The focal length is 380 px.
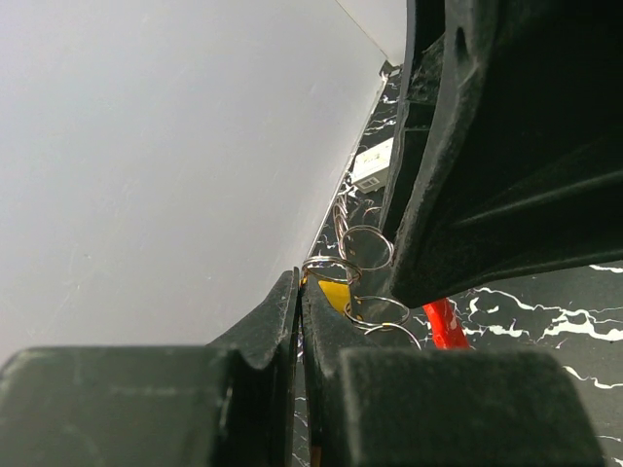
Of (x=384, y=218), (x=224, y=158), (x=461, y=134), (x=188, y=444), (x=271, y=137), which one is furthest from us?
(x=271, y=137)

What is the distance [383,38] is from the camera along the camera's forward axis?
72.0 centimetres

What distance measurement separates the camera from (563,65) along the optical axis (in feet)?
0.23

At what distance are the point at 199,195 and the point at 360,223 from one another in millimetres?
246

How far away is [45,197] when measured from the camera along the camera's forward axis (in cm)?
47.4

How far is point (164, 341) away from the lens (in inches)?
21.69

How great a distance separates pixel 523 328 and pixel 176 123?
0.50 metres

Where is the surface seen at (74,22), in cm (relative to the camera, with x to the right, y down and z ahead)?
(-29.4, -27.3, 48.3)

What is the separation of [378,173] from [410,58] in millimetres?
447

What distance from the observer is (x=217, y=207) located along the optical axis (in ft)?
1.93

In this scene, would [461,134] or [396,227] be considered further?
[396,227]

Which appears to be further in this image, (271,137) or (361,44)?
(361,44)

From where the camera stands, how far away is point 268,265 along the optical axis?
632mm

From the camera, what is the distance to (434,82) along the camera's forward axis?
11.1 centimetres

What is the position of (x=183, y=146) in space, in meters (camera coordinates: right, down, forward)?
(-0.177, -0.132, 0.560)

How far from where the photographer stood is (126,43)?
0.51 meters

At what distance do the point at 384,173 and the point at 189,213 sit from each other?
29.2cm
